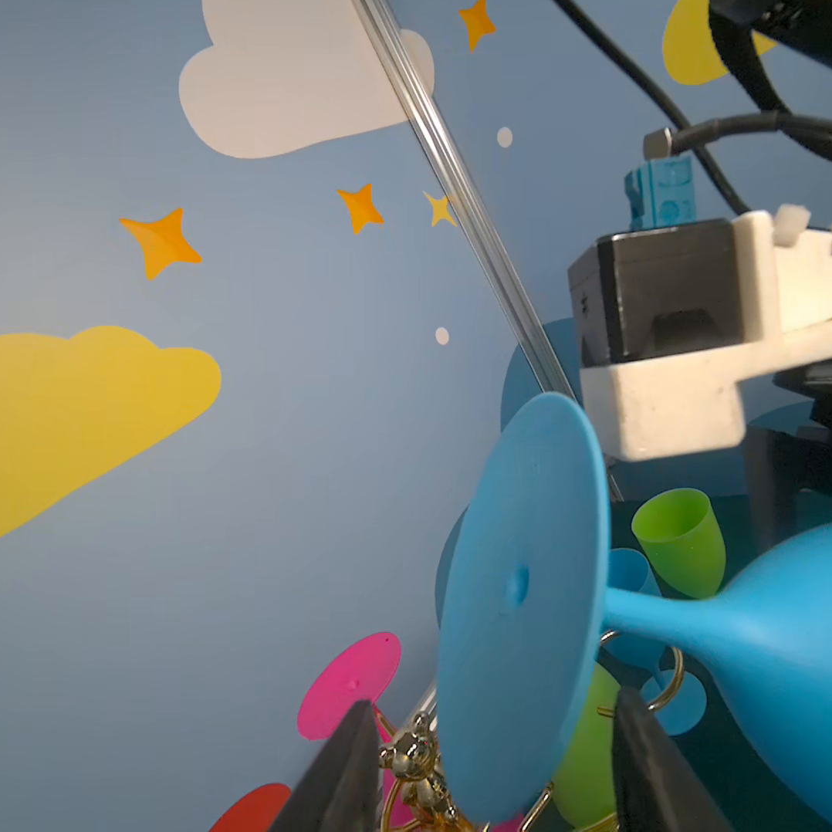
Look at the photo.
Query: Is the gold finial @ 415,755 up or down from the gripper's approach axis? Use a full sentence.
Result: In gripper coordinates, pointing straight at the gold finial @ 415,755 requires the gripper to move down.
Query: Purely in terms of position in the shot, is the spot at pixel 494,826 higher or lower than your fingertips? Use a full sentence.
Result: In the shot, the spot at pixel 494,826 appears lower than the fingertips.
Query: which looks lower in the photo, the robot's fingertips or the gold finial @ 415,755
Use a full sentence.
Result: The gold finial @ 415,755 is lower in the photo.
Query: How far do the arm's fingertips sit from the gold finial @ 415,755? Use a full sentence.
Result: Measured at the fingertips, my distance to the gold finial @ 415,755 is 6.5 inches.
